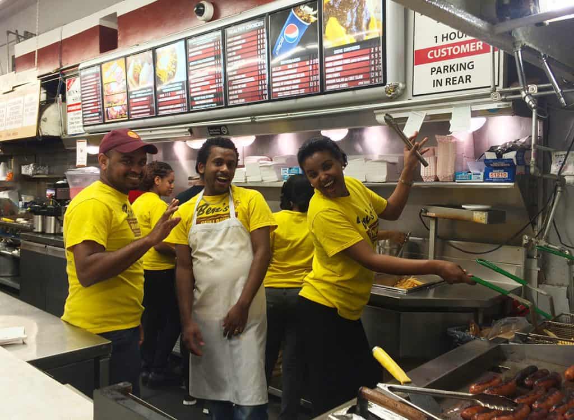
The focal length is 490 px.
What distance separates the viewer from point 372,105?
3.16m

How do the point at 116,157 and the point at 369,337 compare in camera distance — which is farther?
the point at 369,337

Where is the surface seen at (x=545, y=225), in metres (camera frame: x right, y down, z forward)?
(1.48, 0.09, 2.78)

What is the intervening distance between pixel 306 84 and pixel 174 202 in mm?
1636

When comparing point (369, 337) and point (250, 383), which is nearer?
point (250, 383)

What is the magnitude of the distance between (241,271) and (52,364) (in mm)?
927

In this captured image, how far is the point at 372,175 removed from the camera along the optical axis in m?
3.49

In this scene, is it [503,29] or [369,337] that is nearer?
[503,29]

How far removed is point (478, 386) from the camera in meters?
1.49

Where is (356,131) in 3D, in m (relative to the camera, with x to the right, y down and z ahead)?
(0.57, -0.64, 3.94)

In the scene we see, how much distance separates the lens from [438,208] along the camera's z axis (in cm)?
317

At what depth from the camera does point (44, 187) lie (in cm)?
741

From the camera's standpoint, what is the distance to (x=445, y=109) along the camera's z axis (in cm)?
288

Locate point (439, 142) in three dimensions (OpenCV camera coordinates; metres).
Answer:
(0.98, -0.44, 3.14)

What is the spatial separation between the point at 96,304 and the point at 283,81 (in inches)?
85.7

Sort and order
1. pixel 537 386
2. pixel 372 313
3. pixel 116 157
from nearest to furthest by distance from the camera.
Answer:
pixel 537 386
pixel 116 157
pixel 372 313

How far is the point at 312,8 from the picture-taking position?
11.0ft

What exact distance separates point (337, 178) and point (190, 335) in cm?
103

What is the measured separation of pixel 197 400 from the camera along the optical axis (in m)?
3.48

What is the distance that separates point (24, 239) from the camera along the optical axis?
5934mm

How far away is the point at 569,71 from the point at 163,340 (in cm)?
328

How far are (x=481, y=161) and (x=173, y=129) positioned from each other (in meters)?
2.74

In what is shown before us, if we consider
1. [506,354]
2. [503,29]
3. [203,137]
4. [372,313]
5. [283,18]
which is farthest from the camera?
[203,137]
